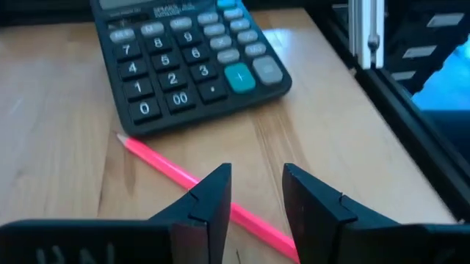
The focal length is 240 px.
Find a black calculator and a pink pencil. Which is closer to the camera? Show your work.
Black calculator: at (183, 62), depth: about 16.6 cm
Pink pencil: at (158, 163), depth: about 13.8 cm
Comparison: 13.8 < 16.6
Answer: pink pencil
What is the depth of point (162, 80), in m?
0.154
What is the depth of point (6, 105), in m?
0.163
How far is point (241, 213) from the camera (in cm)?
12.3
